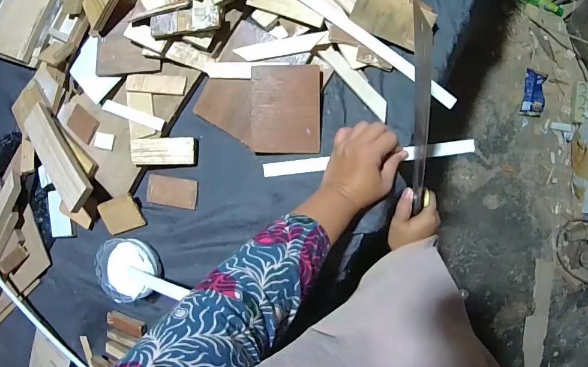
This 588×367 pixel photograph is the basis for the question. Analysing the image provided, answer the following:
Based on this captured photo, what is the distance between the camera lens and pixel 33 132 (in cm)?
50.8

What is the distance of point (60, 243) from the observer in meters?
0.557

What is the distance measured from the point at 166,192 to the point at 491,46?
1181mm

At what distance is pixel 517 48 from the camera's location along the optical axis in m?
1.090

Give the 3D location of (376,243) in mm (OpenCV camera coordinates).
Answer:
(112, 84, 496)

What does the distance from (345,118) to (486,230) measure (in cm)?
88.6

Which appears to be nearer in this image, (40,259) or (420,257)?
(420,257)

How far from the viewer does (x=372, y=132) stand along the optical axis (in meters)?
0.425

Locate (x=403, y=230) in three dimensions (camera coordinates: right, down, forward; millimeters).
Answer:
(145, 65, 477)

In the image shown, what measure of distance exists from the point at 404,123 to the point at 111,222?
449 mm

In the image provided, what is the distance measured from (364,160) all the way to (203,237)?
0.239 meters

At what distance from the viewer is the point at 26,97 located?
22.21 inches

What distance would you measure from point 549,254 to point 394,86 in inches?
40.35

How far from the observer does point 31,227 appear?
0.563 metres

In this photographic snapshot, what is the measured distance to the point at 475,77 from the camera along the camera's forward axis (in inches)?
44.51

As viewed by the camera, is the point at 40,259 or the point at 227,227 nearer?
the point at 227,227

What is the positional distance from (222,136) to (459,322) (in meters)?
0.385

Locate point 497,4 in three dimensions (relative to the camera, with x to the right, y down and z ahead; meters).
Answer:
(0.729, -0.643, 1.074)

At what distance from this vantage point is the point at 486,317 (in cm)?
108.0

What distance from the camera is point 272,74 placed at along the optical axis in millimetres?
453
